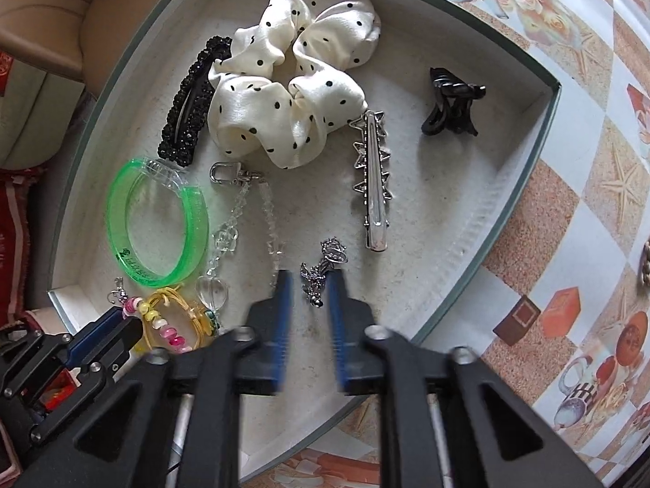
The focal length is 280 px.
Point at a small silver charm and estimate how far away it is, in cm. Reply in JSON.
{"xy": [319, 267], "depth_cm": 13.0}
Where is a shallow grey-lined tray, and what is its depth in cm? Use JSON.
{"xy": [475, 207], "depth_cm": 11.4}
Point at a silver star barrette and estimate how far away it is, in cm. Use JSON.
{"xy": [372, 188], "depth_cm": 11.8}
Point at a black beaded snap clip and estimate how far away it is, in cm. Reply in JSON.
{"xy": [190, 101], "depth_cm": 13.9}
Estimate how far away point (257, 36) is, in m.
0.098
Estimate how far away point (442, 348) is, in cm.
11.9
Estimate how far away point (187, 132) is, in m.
0.139
